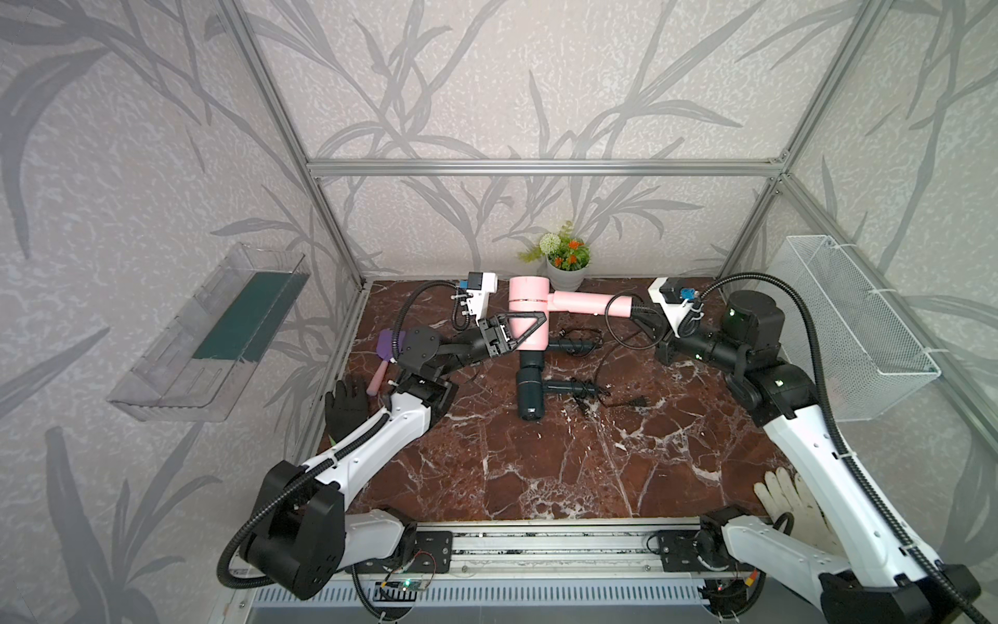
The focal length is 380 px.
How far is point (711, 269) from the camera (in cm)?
125.1
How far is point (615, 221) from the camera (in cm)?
111.8
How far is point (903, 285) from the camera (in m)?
0.689
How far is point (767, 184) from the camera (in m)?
1.009
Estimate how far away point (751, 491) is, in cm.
82.7
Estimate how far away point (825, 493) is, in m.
0.434
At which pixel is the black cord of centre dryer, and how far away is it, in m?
(563, 330), 1.081 m
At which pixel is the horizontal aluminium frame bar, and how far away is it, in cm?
(753, 166), 98.3 cm
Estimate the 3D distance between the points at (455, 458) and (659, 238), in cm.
85.4
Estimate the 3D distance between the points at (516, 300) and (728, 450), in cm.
64.8
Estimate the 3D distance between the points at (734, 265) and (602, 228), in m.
0.441
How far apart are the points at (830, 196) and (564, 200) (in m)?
0.609
